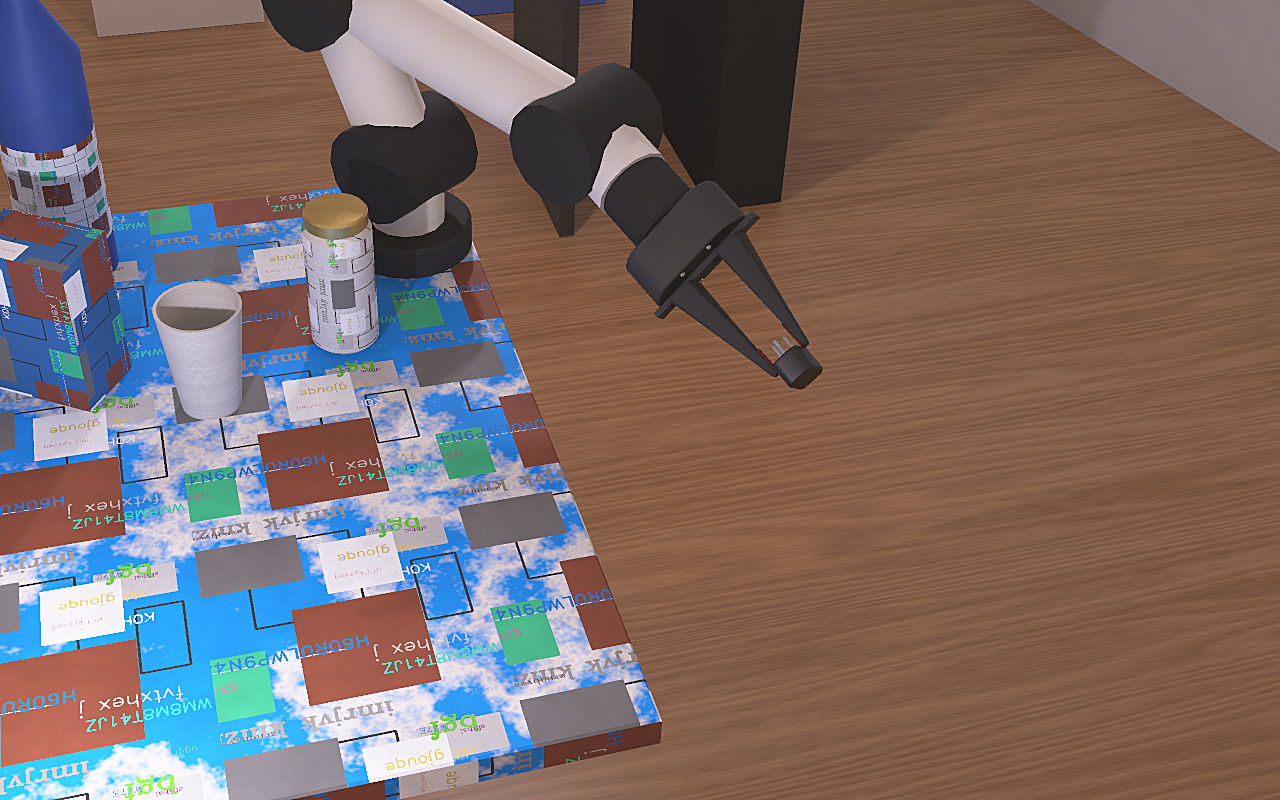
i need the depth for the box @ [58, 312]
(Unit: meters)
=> 1.42 m
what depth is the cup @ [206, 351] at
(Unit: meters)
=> 1.43 m
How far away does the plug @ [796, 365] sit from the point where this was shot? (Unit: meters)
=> 1.42 m
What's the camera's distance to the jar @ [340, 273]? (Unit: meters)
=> 1.50 m
